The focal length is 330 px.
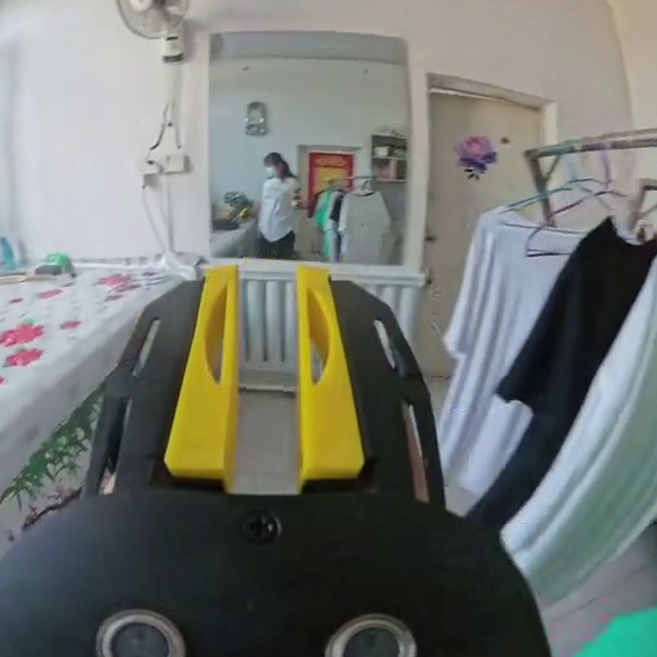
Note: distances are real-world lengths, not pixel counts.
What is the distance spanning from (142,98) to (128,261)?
103.4 centimetres

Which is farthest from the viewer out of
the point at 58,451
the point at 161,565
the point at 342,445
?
the point at 58,451

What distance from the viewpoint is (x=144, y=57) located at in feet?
3.980

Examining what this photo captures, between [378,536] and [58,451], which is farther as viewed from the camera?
[58,451]

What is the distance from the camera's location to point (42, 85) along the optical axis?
113.2cm

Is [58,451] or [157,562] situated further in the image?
[58,451]

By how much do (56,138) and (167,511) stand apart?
7.973ft

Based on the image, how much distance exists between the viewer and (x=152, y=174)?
1566mm

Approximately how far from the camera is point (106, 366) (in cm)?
87.2

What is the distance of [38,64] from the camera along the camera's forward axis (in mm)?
1052

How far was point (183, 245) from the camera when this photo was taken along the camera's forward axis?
1800mm

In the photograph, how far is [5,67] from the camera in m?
0.972

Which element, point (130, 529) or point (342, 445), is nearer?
point (130, 529)

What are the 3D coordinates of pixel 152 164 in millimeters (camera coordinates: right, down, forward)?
(-1002, -946, 1540)

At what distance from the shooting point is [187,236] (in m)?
1.774

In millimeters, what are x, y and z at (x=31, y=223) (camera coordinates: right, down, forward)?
(-2054, -679, 1559)

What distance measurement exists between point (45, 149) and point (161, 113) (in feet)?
2.949

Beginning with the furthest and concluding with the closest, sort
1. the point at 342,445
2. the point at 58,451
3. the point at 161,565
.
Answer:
the point at 58,451
the point at 342,445
the point at 161,565

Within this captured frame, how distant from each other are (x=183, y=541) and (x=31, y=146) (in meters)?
2.582

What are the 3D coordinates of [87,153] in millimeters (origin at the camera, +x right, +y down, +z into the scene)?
(-1450, -1059, 1426)

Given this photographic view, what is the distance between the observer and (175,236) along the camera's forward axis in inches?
69.48

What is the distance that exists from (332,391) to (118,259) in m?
2.203
